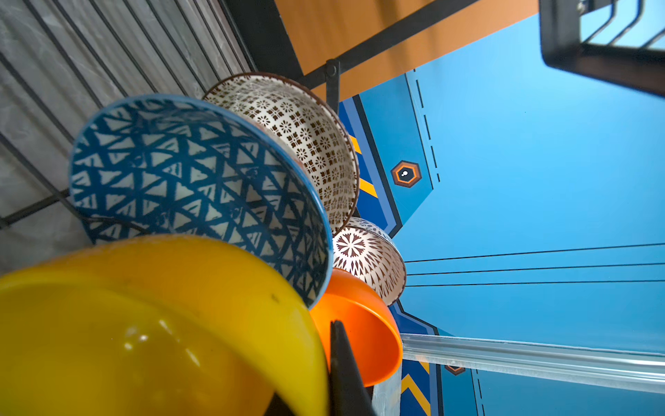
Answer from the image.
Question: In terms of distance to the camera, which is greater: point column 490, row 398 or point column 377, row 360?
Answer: Point column 490, row 398.

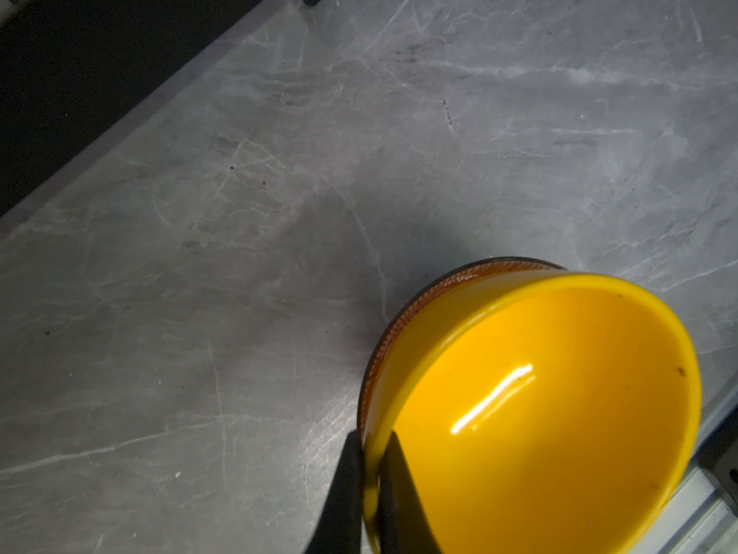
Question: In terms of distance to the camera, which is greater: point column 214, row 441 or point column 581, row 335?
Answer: Point column 214, row 441.

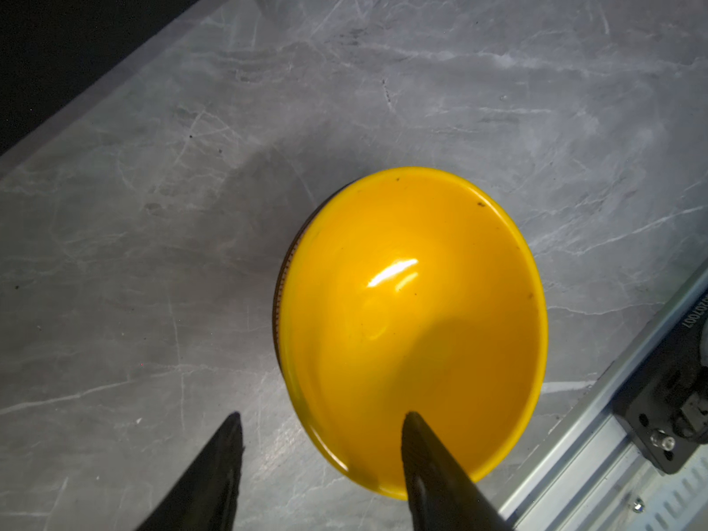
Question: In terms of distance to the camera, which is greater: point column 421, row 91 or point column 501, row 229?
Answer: Point column 421, row 91.

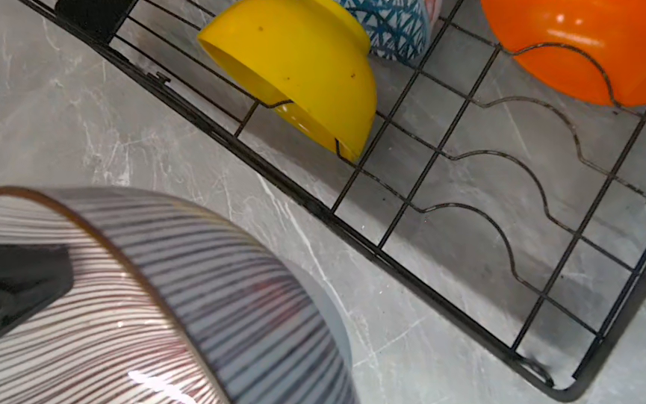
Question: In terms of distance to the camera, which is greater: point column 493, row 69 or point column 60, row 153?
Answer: Point column 60, row 153.

